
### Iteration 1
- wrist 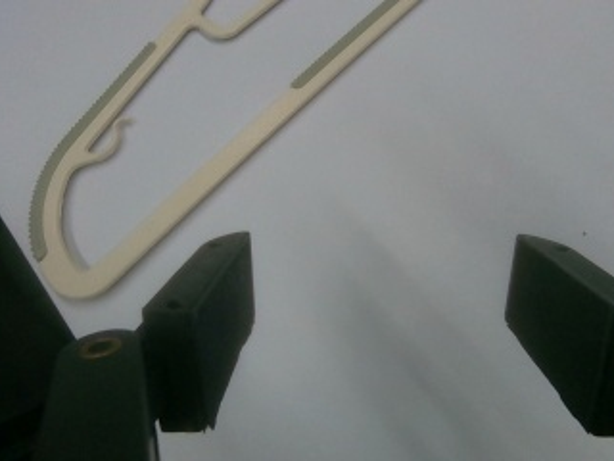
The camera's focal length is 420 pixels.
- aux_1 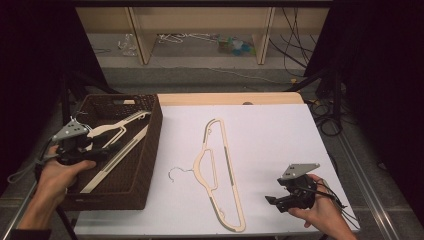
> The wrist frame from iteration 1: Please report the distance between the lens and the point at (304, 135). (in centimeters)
approx. 19.4 cm

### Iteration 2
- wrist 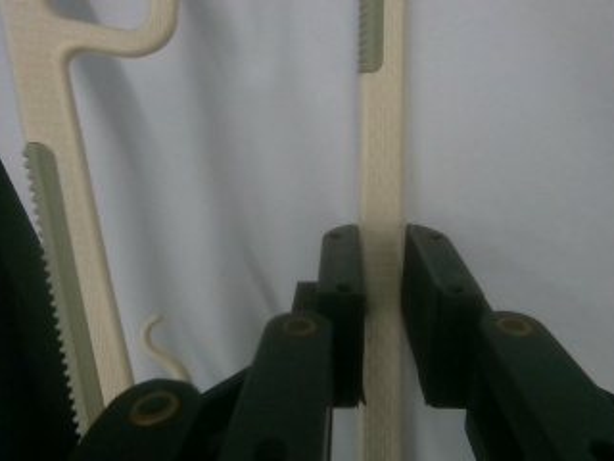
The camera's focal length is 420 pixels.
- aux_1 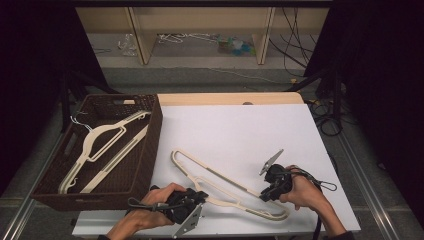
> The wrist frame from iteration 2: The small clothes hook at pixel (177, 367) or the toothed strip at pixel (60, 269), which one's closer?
the toothed strip
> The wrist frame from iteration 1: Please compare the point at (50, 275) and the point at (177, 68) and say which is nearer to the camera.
the point at (50, 275)
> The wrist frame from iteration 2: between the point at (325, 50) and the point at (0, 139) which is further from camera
the point at (0, 139)
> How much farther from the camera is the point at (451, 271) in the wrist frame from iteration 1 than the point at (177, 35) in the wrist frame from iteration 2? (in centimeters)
2.7 cm
